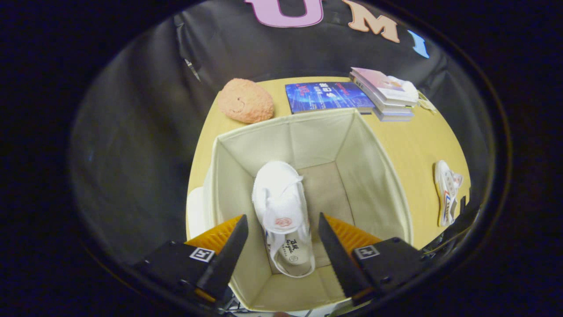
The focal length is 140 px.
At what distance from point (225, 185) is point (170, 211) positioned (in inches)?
16.35

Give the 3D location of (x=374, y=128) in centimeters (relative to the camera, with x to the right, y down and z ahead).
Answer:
(26.6, -12.0, 36.0)

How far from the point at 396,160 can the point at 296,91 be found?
37.6cm

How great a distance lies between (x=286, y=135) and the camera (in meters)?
0.204

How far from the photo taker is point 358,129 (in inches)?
7.19

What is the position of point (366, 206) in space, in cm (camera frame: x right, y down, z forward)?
(12.7, 7.6, 19.1)

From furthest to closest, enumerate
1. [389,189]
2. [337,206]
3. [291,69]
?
[291,69] > [337,206] > [389,189]

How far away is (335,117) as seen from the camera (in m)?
0.185

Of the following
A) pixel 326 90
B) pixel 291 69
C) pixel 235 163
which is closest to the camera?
pixel 235 163

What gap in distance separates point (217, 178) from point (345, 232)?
14.8 cm

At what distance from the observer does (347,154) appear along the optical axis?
0.773 feet

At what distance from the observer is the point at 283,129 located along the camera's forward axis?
7.58 inches

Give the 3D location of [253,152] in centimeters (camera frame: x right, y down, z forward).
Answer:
(-5.0, -2.0, 22.2)

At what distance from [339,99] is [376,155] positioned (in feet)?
0.996

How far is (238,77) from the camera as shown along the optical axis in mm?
557

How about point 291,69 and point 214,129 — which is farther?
point 291,69

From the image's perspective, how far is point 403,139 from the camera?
0.334 meters

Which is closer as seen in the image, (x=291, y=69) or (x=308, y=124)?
(x=308, y=124)

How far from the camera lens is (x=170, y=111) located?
44.7cm

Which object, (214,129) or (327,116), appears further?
(214,129)

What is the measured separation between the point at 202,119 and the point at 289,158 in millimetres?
629

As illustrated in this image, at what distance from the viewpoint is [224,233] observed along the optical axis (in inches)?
3.99

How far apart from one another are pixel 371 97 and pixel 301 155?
35.2 cm
